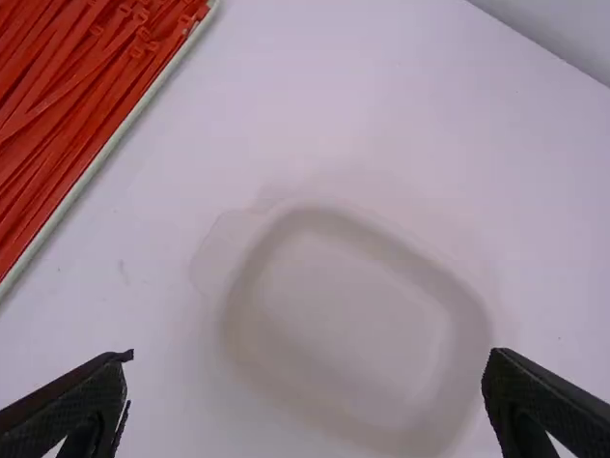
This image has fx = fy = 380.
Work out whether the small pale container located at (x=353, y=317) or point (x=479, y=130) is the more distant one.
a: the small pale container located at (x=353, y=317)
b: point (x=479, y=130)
b
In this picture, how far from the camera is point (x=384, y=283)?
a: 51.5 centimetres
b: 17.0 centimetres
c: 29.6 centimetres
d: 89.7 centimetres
c
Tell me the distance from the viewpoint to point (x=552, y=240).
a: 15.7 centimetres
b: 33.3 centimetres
b
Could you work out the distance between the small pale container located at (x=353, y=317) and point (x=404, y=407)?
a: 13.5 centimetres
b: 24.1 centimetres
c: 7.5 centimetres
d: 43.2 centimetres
c
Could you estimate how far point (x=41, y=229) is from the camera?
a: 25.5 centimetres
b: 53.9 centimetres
a
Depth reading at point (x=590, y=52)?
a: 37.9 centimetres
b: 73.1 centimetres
a
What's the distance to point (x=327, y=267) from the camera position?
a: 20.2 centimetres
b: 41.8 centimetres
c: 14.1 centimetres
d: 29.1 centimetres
d
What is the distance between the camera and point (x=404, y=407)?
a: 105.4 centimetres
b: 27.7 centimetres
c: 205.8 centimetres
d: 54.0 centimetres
b
